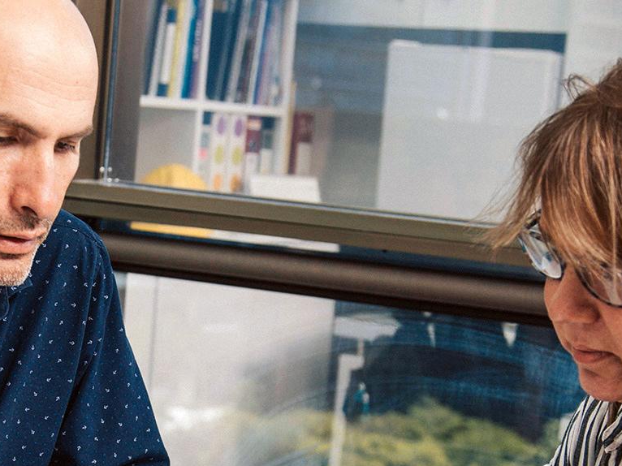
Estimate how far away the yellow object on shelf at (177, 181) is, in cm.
299.0
